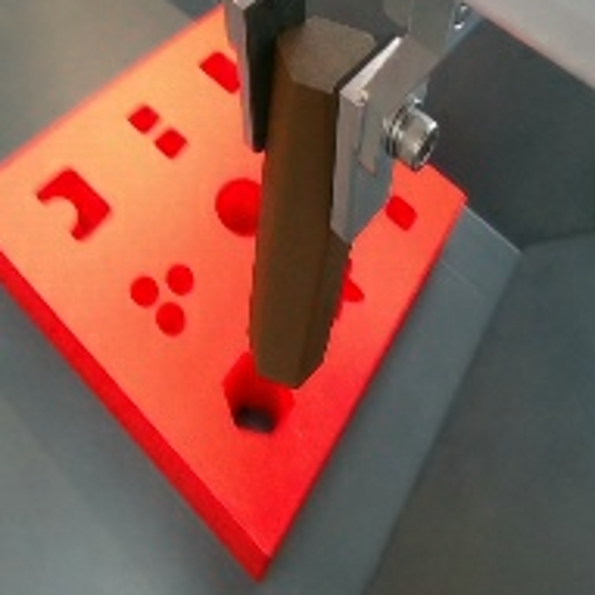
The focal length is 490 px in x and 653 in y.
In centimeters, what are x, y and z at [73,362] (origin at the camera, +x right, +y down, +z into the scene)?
(-13.2, 2.9, 28.6)

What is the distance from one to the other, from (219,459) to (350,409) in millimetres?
71

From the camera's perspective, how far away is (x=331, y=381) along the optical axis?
0.26 meters

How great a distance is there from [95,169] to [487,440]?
0.877ft

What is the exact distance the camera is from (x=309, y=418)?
25.4 centimetres

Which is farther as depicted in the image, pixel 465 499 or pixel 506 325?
pixel 506 325

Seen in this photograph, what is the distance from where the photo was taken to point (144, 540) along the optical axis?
0.864 ft

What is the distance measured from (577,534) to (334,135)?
189mm

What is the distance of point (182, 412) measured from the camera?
9.58 inches

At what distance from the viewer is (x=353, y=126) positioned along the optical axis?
0.12m

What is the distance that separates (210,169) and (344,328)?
0.386 feet

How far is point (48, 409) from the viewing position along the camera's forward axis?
28.3cm

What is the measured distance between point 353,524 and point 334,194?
7.59 inches

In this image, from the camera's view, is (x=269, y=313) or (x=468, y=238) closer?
(x=269, y=313)

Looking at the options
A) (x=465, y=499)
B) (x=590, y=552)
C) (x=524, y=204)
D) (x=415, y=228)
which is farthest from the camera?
(x=524, y=204)

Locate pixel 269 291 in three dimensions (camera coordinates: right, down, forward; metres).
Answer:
(-0.010, -0.002, 0.172)

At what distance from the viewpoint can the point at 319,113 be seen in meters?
0.13

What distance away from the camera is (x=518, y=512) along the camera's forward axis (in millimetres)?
248

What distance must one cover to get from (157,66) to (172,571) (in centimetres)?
25.3

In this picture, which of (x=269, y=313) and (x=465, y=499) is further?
(x=465, y=499)

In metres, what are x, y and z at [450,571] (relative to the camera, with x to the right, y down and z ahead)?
(0.076, 0.102, 0.247)

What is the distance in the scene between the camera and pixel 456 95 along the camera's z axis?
0.38m

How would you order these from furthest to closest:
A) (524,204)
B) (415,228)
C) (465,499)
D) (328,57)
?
(524,204)
(415,228)
(465,499)
(328,57)
